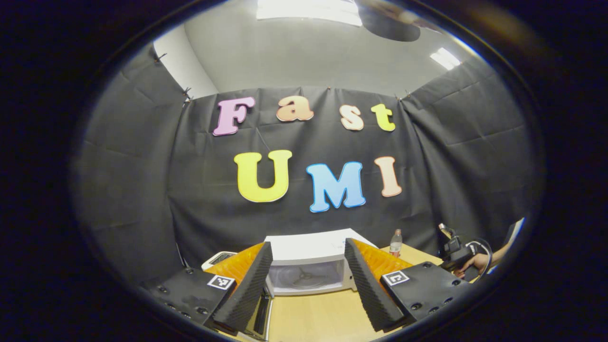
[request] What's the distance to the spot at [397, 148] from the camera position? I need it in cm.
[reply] Around 102.5 centimetres.
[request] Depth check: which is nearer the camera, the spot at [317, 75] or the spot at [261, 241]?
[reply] The spot at [261, 241].
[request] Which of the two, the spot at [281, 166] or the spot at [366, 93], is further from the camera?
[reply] The spot at [366, 93].
